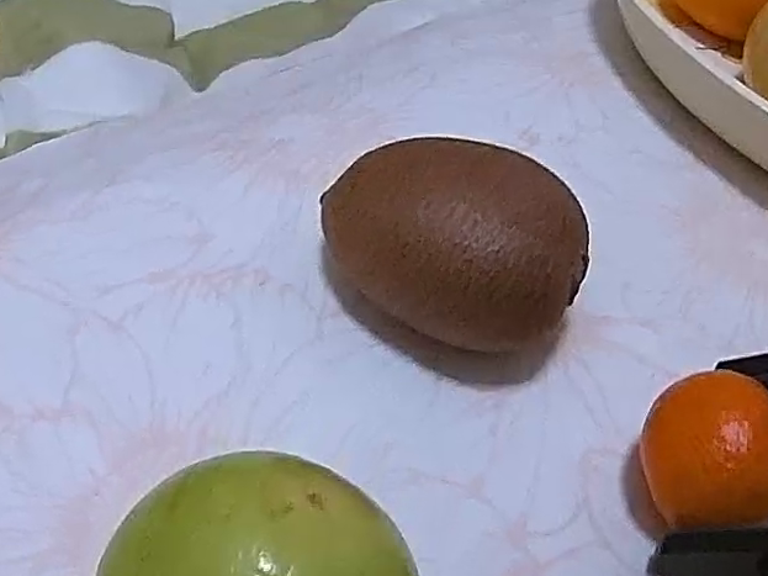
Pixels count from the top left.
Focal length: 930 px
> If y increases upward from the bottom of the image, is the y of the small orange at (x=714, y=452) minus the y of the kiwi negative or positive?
negative
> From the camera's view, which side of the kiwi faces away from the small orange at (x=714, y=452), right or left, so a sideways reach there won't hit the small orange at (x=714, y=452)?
left
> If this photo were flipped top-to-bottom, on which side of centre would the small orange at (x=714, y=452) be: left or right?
right
